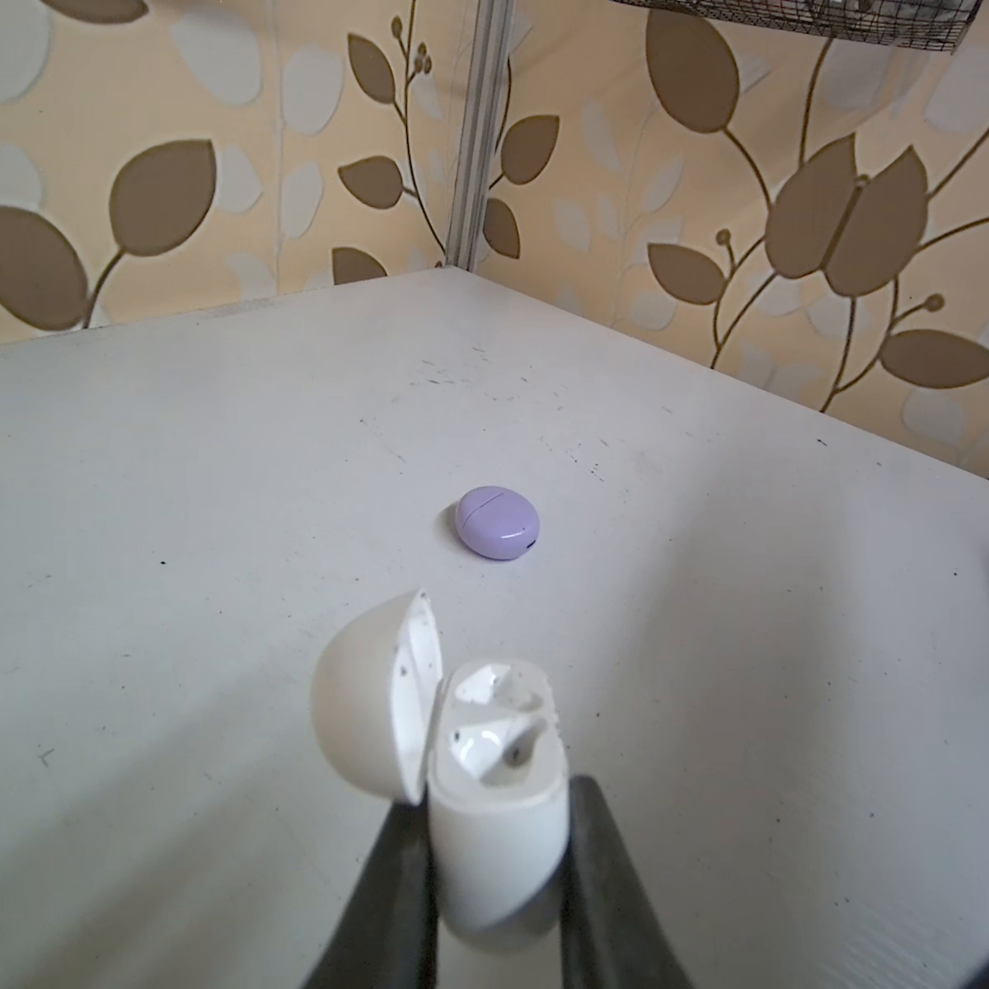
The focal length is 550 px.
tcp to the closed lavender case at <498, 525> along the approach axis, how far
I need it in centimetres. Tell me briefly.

That'd be 20.5 centimetres.

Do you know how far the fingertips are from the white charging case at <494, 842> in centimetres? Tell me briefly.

It measures 2.4 centimetres.

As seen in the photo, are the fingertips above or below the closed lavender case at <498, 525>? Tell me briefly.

In the photo, the fingertips are below the closed lavender case at <498, 525>.

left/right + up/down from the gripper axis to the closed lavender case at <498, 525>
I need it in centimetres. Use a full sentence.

It's 0.1 centimetres right and 6.5 centimetres down in the gripper's frame.

